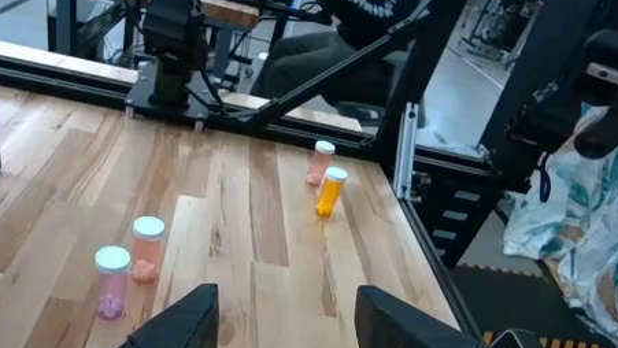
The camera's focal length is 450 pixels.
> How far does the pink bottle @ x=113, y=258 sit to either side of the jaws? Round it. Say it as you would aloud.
left by five inches
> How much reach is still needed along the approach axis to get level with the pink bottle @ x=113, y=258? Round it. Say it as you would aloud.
nine inches
